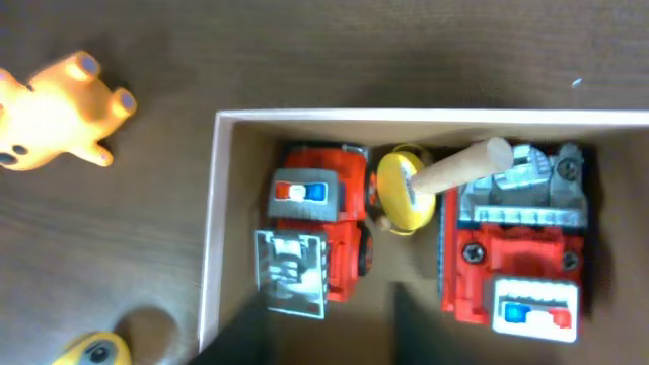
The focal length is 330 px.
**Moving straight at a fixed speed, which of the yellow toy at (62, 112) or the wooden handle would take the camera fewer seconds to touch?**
the wooden handle

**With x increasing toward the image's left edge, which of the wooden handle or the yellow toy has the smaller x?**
the wooden handle

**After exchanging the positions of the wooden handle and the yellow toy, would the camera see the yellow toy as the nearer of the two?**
yes

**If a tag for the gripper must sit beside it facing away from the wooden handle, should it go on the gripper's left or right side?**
left

